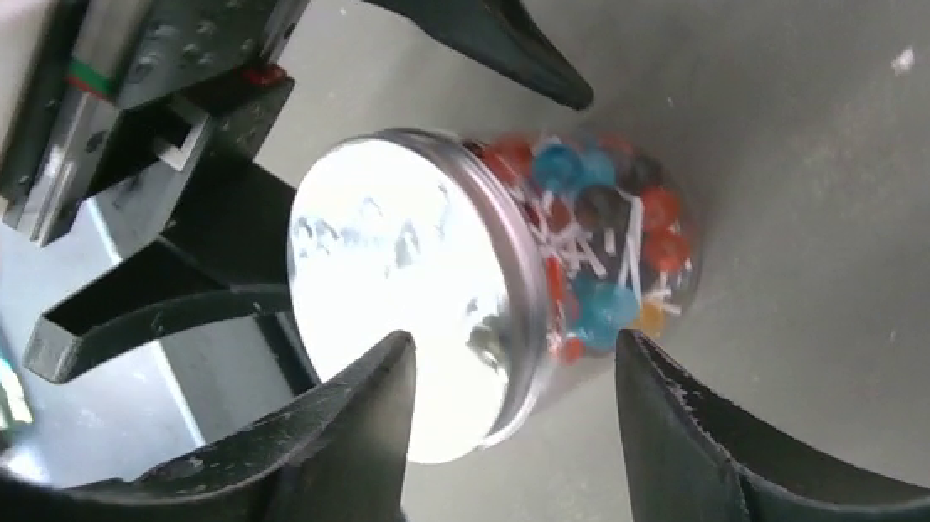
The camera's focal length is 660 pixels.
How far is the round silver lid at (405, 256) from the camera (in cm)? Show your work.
Actual size ≈ 7.9 cm
Endpoints: (362, 138), (475, 447)
Size in pixels = √((475 − 362)² + (447 − 138)²) = 329 px
Distance from the camera = focal length × actual size ÷ size in pixels = 660 × 7.9 ÷ 329 = 15.8 cm
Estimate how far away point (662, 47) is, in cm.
22.1
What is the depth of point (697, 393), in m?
0.106
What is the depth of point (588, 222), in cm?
17.5
